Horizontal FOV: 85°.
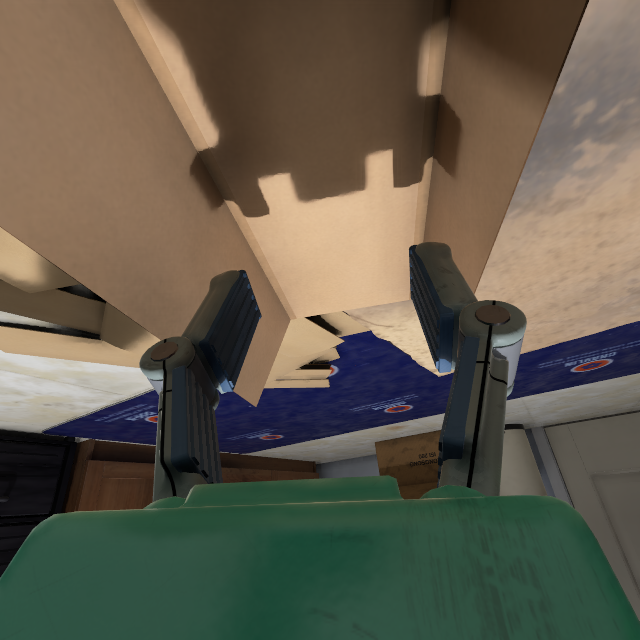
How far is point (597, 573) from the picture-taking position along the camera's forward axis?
33 mm

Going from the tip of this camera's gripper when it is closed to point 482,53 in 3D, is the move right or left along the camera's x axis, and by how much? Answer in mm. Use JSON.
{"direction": "right", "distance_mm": 44}

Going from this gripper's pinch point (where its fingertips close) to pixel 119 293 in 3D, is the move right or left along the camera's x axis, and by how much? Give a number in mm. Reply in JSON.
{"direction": "left", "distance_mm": 74}

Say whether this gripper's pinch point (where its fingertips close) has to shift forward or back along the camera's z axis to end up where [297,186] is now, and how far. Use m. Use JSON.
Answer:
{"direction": "forward", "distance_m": 0.038}

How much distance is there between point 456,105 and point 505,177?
36 millimetres

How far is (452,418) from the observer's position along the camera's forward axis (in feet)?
0.216

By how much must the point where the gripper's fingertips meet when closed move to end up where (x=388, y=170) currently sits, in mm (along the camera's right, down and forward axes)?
(28, -61, 35)

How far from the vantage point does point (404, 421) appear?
4.587ft

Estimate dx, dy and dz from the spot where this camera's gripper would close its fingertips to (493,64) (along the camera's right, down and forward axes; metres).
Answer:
(0.046, -0.064, -0.028)

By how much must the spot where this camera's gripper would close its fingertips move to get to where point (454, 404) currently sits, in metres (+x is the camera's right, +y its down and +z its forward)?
(0.023, 0.025, -0.059)

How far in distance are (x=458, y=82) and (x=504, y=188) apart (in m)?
0.041

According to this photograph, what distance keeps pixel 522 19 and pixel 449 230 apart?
0.087 meters

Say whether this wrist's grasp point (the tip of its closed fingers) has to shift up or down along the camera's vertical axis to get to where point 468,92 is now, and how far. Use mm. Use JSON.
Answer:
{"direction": "up", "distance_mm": 66}

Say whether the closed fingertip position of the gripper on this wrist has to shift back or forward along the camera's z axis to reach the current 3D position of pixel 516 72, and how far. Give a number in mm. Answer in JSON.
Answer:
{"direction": "back", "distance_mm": 36}

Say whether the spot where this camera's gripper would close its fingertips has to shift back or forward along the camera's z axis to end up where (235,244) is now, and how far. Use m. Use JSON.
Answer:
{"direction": "forward", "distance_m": 0.058}

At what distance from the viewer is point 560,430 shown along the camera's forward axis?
1.785 metres

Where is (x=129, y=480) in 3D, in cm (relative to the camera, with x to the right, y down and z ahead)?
(-69.3, 58.4, 127.3)

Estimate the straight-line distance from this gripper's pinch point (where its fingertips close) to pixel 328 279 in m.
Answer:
0.109

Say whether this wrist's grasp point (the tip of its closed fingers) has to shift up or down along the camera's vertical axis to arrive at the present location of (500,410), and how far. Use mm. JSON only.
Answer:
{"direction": "down", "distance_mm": 27}

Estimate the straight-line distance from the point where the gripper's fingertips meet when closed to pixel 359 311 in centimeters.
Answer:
15.3
